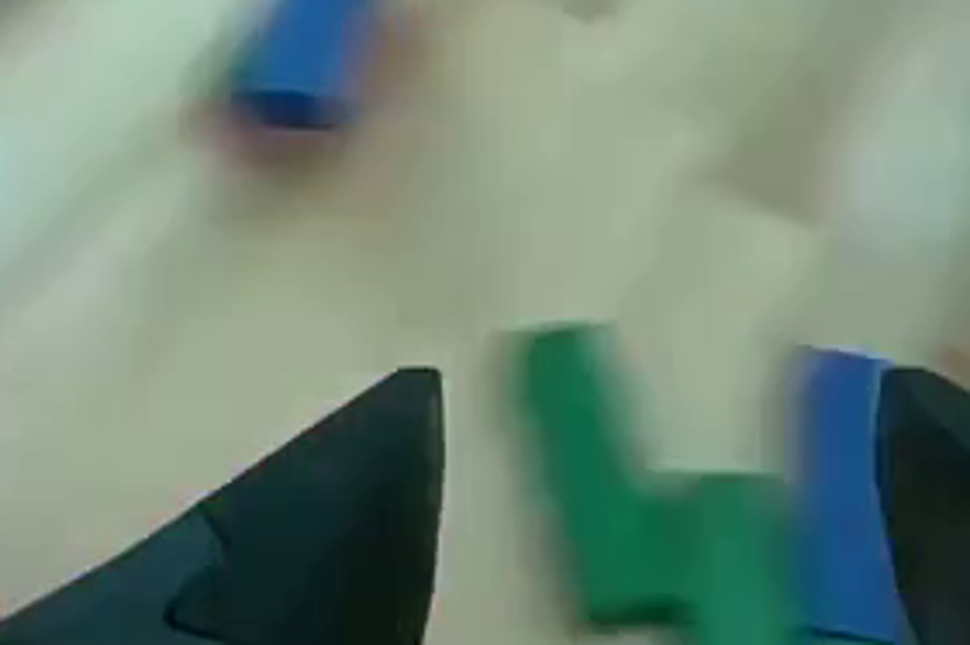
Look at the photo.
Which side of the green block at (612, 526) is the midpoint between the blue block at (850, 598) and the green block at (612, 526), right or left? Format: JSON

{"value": "right"}

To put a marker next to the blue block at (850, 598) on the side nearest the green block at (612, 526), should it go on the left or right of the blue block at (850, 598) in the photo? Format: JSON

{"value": "left"}

